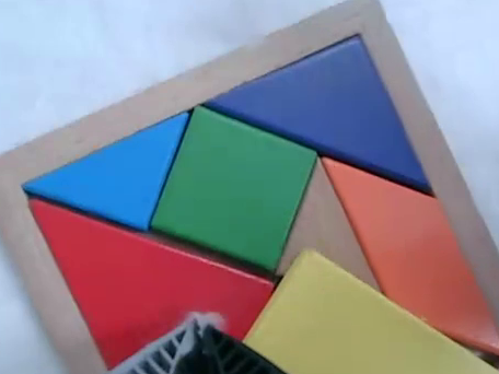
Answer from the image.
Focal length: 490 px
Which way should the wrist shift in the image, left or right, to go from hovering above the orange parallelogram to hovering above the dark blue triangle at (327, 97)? left
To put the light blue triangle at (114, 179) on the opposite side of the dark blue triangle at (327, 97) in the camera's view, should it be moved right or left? right
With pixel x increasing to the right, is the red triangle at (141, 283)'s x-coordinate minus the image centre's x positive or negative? negative
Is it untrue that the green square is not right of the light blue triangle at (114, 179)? yes
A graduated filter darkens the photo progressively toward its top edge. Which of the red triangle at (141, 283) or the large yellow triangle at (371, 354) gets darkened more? the red triangle
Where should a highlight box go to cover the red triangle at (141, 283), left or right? left
